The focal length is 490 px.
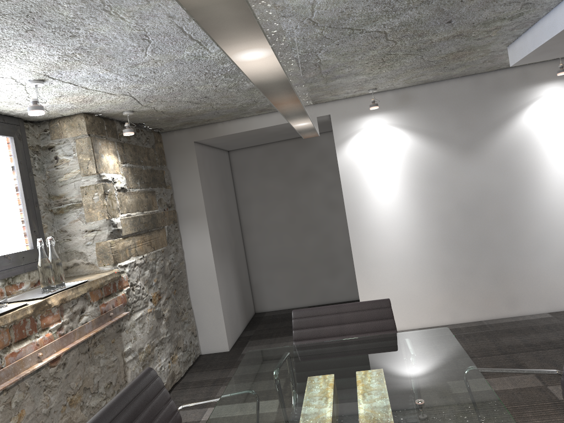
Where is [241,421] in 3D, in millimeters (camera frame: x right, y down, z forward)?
(-129, 668, 1553)

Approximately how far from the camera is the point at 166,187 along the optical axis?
4.46 meters

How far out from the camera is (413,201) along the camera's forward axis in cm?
435

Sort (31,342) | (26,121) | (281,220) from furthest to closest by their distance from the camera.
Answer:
(281,220) > (26,121) > (31,342)

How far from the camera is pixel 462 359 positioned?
176cm

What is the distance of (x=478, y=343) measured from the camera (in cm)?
380

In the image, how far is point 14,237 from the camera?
9.65 feet

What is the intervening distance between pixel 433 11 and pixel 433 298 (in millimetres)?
2752

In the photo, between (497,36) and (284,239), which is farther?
(284,239)

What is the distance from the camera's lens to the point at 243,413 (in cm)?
161

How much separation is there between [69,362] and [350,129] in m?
2.94

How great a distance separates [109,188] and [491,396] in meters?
2.75

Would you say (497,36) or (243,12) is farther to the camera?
(497,36)

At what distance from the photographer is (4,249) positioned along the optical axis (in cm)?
284

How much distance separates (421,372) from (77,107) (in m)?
2.58

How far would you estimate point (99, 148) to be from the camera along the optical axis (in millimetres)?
3344

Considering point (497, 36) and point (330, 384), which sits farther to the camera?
point (497, 36)

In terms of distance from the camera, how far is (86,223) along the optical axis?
3315 millimetres

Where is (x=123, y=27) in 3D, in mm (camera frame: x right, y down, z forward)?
(-625, -725, 1921)

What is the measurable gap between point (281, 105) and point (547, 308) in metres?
3.95

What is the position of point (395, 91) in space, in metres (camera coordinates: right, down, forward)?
(1.01, -1.06, 4.32)

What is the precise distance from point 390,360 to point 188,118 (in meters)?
2.89

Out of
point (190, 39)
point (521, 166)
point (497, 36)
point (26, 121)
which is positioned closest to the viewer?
point (190, 39)
